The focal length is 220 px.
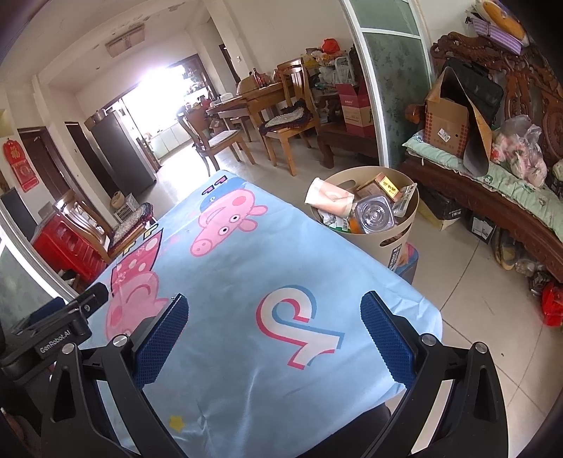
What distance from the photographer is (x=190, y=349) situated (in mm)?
249

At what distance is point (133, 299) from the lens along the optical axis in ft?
1.16

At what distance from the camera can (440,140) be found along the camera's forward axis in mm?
718

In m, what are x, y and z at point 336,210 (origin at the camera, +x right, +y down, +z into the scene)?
(0.109, -0.047, 0.373)

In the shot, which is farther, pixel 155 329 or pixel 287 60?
pixel 287 60

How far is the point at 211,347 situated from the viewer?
24.4 cm

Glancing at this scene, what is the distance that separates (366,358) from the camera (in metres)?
0.18

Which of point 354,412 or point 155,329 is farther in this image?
point 354,412

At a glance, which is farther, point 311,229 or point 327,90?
point 327,90

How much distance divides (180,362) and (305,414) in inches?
7.02

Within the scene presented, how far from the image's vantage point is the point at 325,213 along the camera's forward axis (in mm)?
410

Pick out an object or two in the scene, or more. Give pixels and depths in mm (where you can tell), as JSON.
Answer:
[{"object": "yellow-labelled box", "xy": [386, 184], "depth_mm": 352}, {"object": "clear plastic container", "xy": [374, 213]}, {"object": "round beige trash bin", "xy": [404, 226], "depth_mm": 309}, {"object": "tilted paper cup", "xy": [329, 197], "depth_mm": 374}]

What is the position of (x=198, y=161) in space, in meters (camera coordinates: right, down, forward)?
(-1.329, -1.295, 3.411)

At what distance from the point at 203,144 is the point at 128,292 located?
2.00 m

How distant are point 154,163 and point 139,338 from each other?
210.06 inches

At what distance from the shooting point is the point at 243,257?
33.1 centimetres

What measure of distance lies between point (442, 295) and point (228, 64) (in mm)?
5188

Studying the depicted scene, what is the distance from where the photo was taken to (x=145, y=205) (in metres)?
1.45
